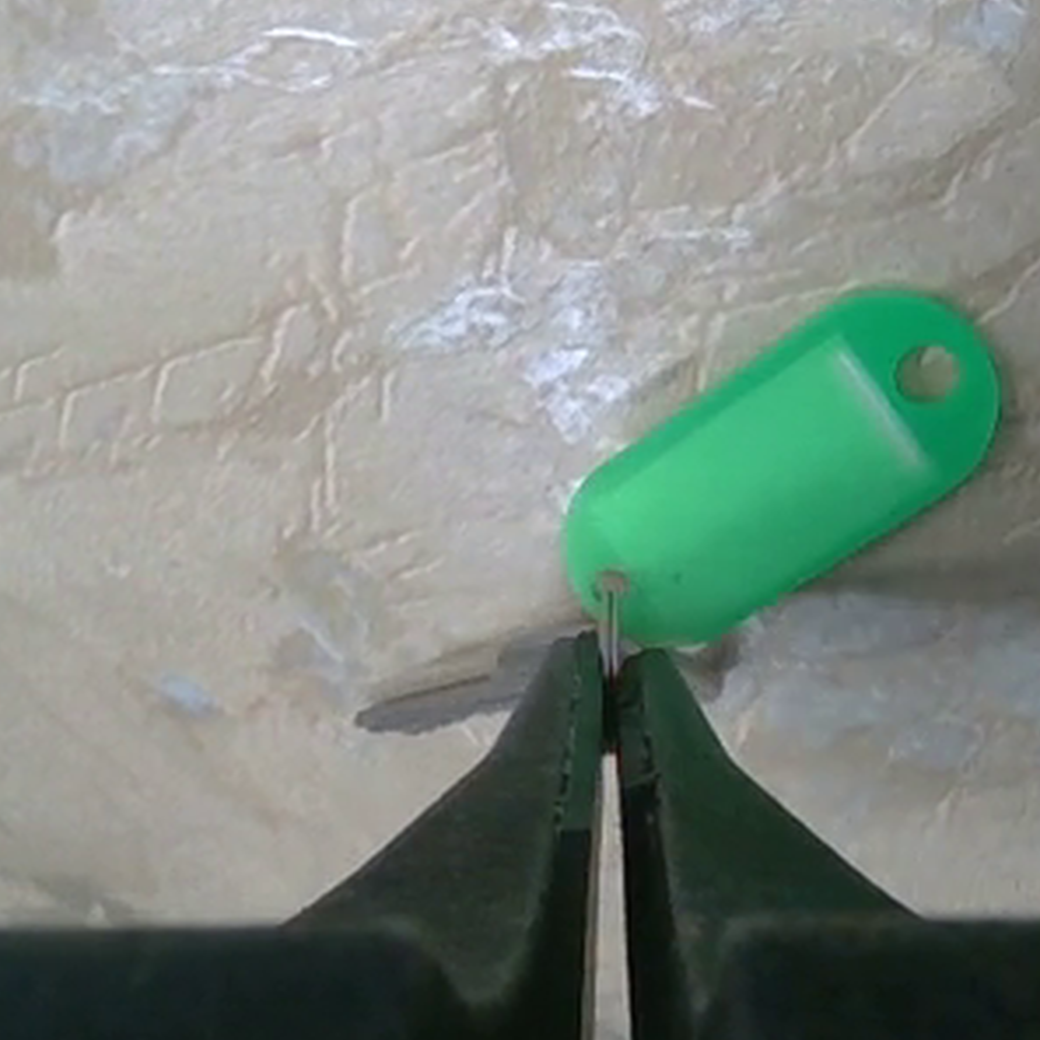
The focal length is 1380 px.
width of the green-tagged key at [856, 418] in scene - 2.2 cm
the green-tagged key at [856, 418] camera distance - 13.6 cm
